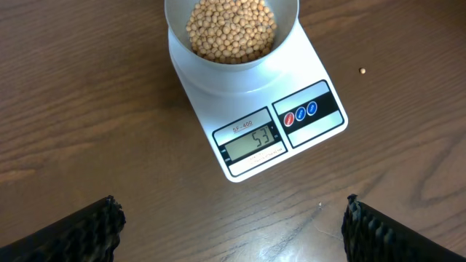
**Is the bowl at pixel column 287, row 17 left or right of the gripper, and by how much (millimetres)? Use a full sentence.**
The lateral shift required before the jaws line up with the bowl at pixel column 287, row 17 is 50mm to the right.

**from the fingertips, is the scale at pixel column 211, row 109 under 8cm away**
no

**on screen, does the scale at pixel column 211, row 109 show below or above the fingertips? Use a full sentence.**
The scale at pixel column 211, row 109 appears above the fingertips in the photo.

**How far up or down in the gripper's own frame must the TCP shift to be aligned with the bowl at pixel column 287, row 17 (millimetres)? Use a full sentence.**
The TCP, moving up or down in the gripper's frame to center on the bowl at pixel column 287, row 17, needs to go 71mm up.

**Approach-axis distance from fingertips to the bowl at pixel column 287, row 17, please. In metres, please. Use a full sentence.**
The axial distance from the jaws to the bowl at pixel column 287, row 17 is 0.182m.

